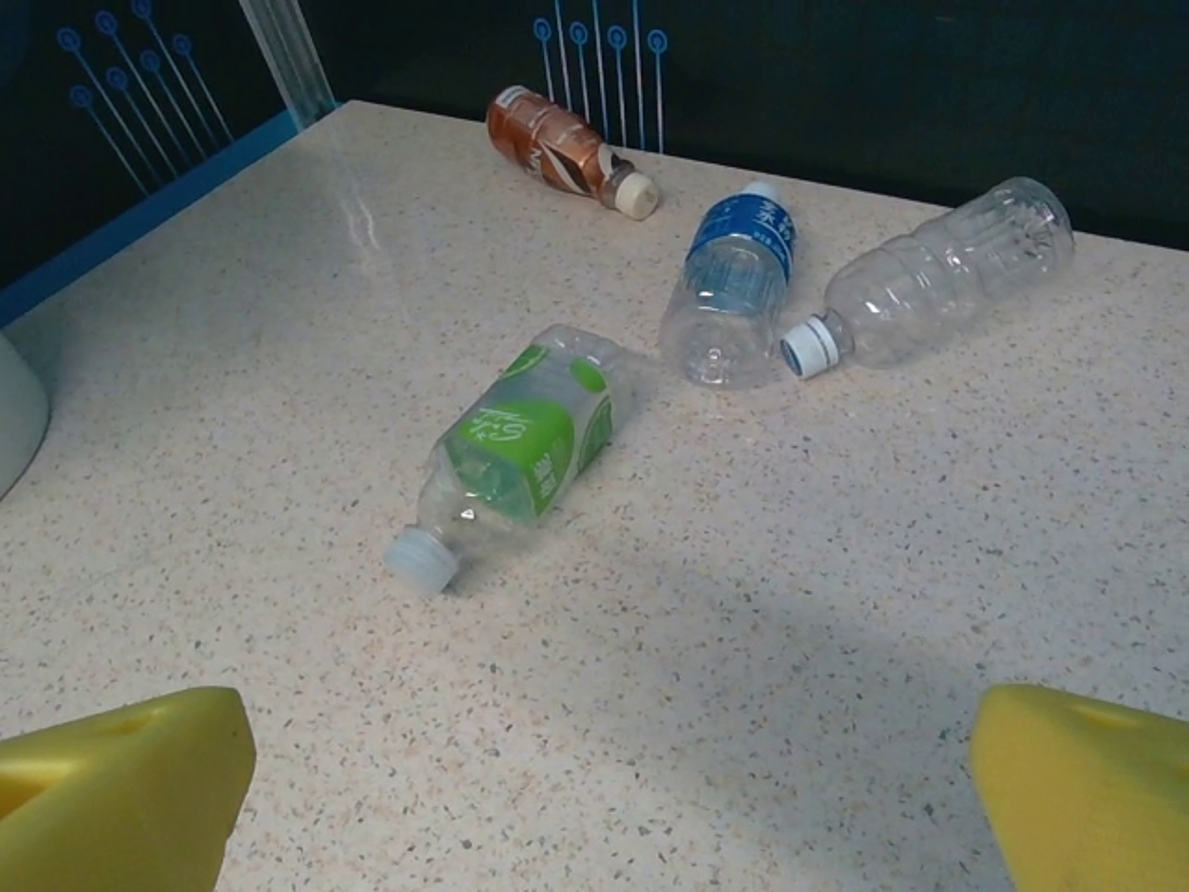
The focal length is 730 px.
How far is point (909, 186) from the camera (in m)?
0.55
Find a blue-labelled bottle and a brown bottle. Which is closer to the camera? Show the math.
Blue-labelled bottle: at (734, 277), depth ≈ 40.5 cm
Brown bottle: at (558, 140), depth ≈ 56.1 cm
Comparison: 40.5 < 56.1
Answer: blue-labelled bottle
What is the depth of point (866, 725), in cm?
30.1
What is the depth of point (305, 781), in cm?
31.4
